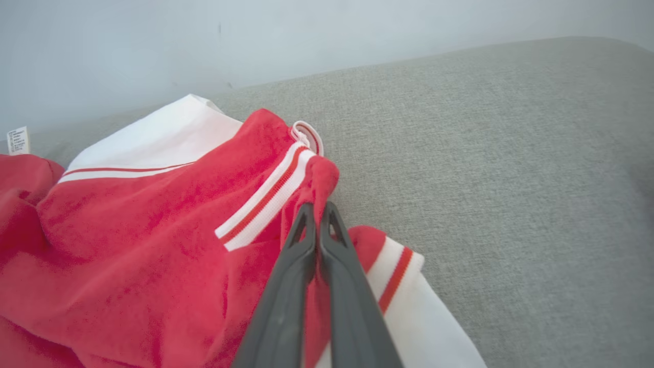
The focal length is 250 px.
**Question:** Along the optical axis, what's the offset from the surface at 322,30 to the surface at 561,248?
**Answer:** -242 mm

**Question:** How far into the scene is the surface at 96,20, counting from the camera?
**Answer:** 335 mm

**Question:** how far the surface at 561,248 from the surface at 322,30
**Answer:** 400 mm

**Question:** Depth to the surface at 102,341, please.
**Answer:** 123 mm

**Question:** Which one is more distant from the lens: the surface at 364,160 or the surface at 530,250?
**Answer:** the surface at 364,160

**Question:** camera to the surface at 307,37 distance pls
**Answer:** 382 mm

